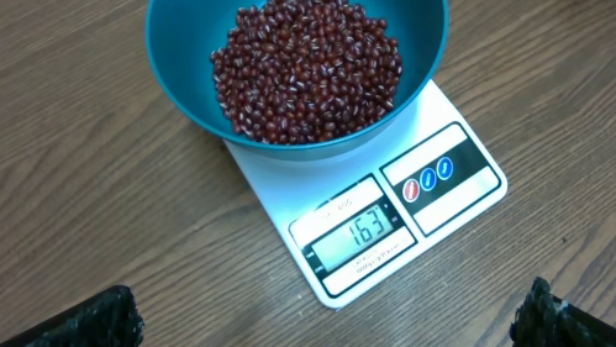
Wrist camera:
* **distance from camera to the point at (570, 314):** 3.0in
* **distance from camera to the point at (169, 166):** 12.1in
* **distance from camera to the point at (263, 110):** 10.1in
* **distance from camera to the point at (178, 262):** 11.2in
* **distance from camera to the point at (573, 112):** 11.6in
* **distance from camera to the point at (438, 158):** 10.7in
